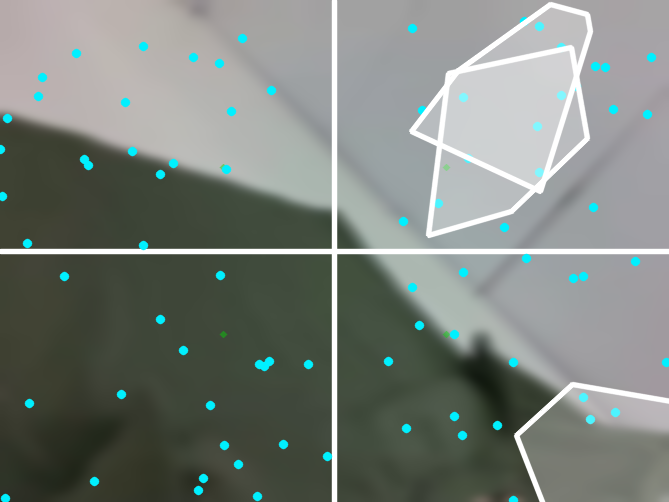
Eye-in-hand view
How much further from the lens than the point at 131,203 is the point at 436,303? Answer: By about 31.8cm.
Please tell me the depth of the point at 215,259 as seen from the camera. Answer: That's 44.6cm.
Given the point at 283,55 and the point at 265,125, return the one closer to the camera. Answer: Looks like the point at 265,125.
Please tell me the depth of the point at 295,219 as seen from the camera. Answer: It's roughly 63.2cm from the lens.
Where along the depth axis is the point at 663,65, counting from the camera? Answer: Its depth is about 84.7cm.
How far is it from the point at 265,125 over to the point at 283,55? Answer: Around 31.7cm, point to point.
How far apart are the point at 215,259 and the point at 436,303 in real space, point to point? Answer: It comes to 37.2cm.
